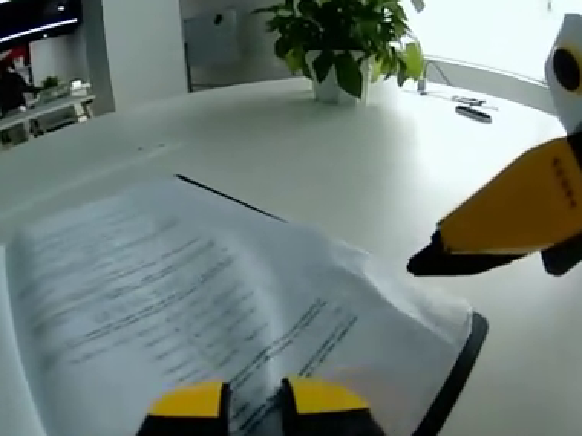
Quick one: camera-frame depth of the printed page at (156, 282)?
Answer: 16.9 cm
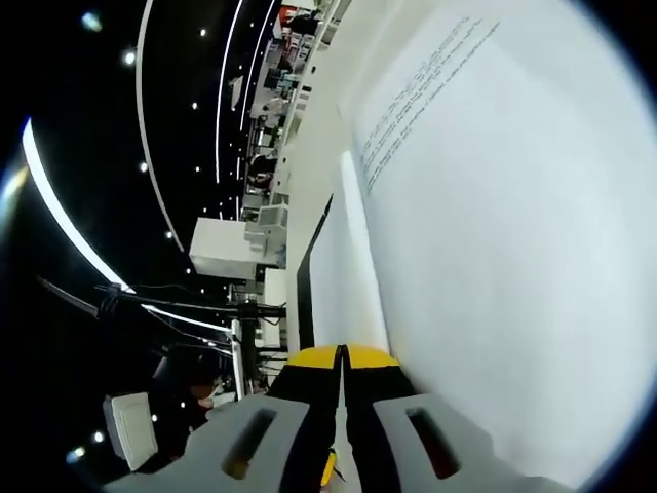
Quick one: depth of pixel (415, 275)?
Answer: 8.4 cm
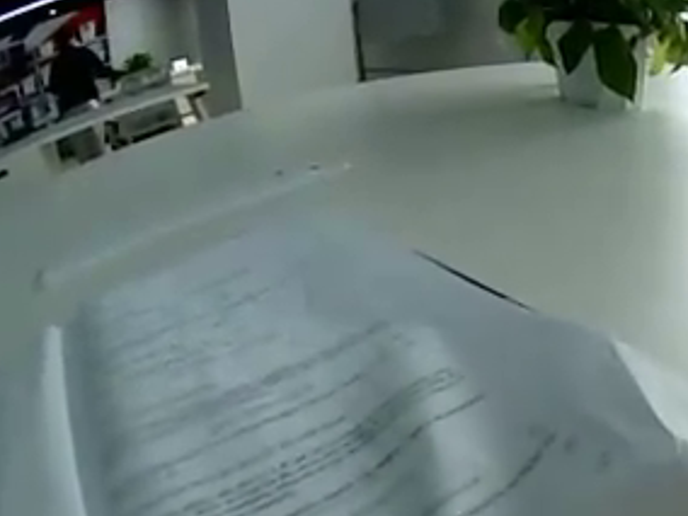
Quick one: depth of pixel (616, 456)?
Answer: 12.6 cm
